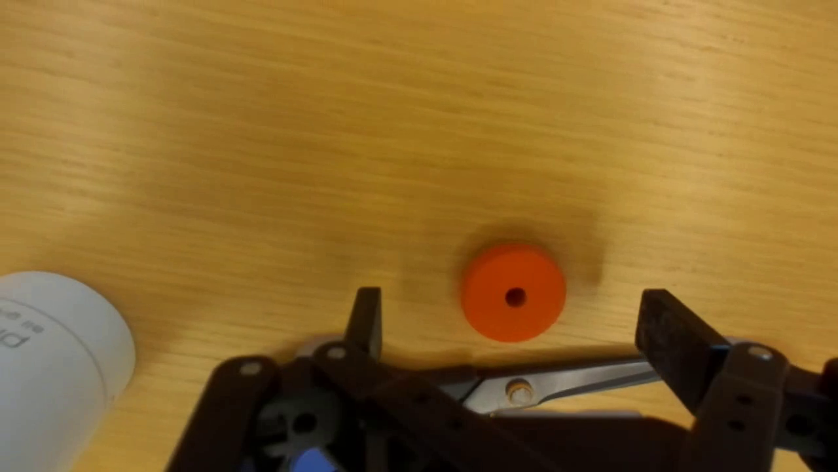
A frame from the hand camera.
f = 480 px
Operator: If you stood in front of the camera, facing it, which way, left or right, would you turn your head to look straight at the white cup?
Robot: Right
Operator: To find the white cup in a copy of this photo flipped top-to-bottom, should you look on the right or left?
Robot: Left
